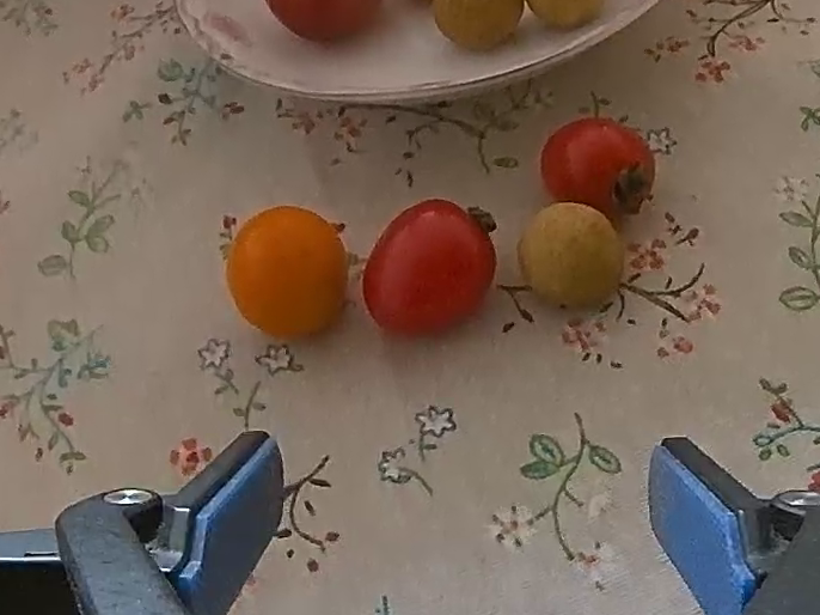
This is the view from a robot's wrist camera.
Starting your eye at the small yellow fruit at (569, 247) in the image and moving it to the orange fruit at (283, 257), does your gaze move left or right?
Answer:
left
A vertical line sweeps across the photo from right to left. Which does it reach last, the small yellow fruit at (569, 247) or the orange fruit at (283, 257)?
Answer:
the orange fruit
